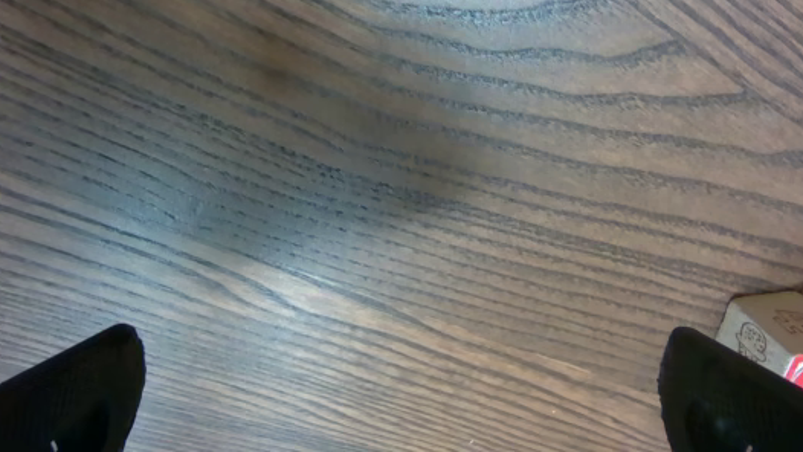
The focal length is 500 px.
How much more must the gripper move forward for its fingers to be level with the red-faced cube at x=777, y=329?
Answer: 69 millimeters.
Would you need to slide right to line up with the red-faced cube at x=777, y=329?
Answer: Yes.
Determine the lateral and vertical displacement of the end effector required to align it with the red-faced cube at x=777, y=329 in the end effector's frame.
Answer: Right 144 millimeters / down 59 millimeters.
